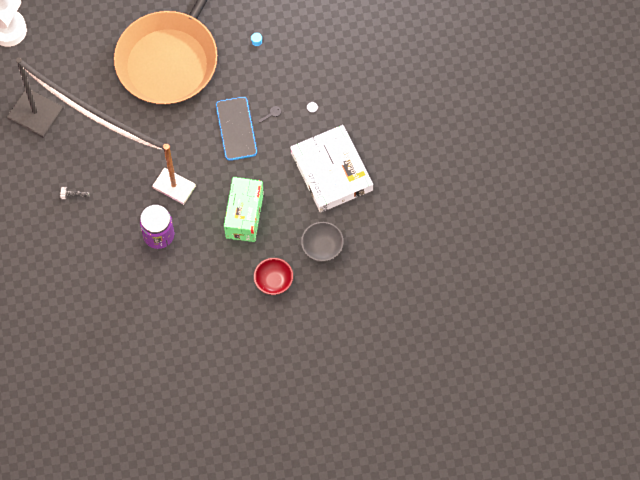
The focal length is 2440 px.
Depth of the box at (243, 209) from the viewer? -> 549 cm
Range to the bowl at (322, 241)? -> 553 cm
Is the surface at (47, 413) less than 1300 cm away from where the picture was taken? True or false? -> true
